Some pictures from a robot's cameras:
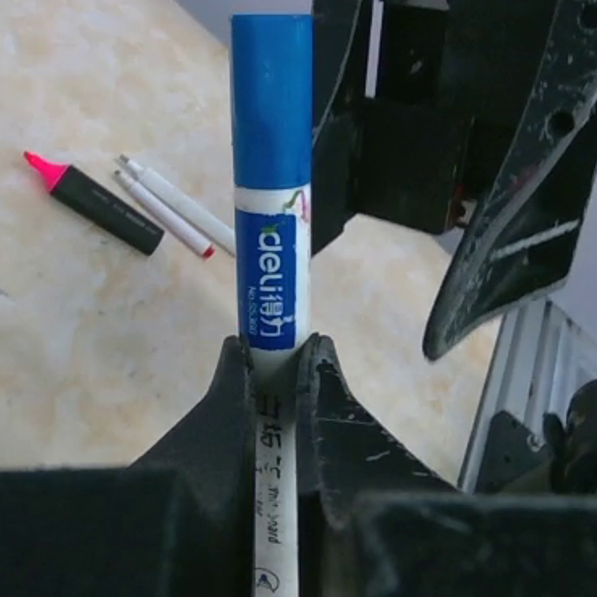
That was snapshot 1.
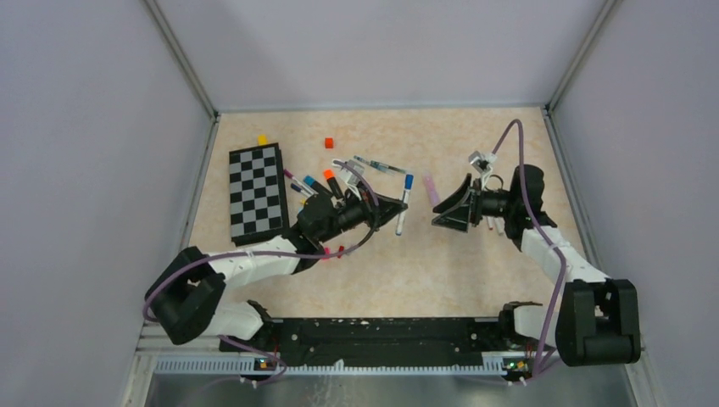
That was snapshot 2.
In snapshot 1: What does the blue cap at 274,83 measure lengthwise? ~1.2 in
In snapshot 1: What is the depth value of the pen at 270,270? ~5.1 in
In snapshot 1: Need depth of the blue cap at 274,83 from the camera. ~4.8 in
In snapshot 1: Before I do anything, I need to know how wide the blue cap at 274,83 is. ~0.6 in
